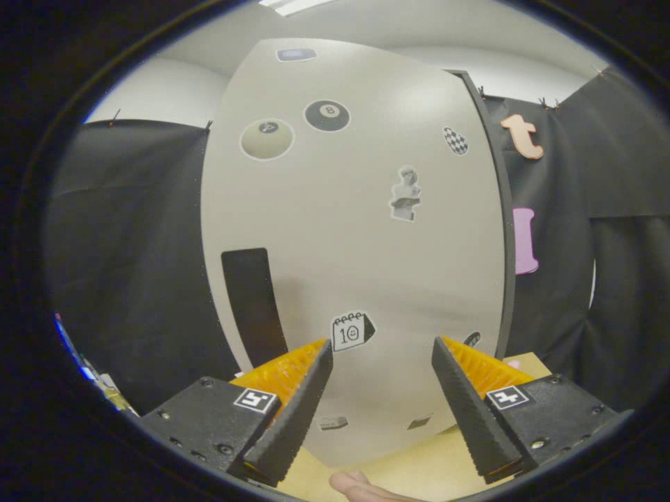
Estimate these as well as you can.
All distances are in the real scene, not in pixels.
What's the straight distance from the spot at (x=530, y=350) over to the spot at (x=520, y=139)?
about 112 centimeters
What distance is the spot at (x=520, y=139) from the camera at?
about 57 centimeters
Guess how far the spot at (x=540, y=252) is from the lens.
about 62 centimeters
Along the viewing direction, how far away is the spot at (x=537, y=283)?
about 63 centimeters
